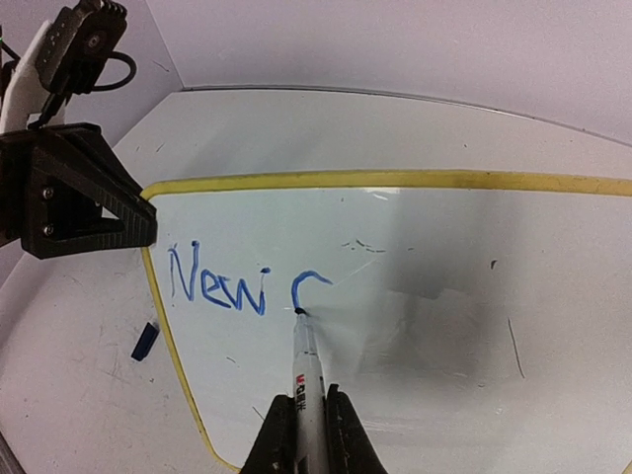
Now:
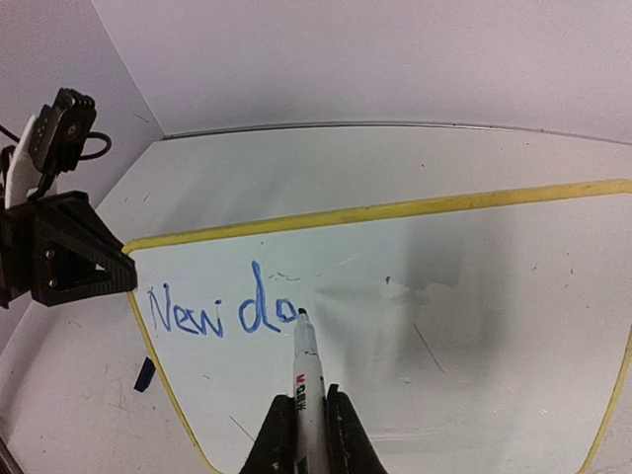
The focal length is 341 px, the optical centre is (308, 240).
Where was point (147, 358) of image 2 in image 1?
[149, 324]
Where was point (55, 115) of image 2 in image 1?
[76, 18]
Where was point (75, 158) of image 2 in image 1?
[92, 79]
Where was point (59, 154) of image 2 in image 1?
[74, 69]
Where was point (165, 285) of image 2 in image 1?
[194, 243]
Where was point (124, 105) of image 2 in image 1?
[145, 51]
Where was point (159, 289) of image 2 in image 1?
[185, 248]
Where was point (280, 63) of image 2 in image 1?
[320, 21]
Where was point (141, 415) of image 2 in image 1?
[137, 386]
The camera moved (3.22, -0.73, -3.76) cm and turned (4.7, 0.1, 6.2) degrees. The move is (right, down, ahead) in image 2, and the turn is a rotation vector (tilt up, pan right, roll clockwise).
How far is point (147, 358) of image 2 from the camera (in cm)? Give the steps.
In image 1: (149, 324)
Lens distortion: too large to triangulate
Depth: about 35.2 cm
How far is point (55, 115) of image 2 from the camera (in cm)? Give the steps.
In image 1: (76, 18)
Lens distortion: too large to triangulate
Depth: about 15.9 cm
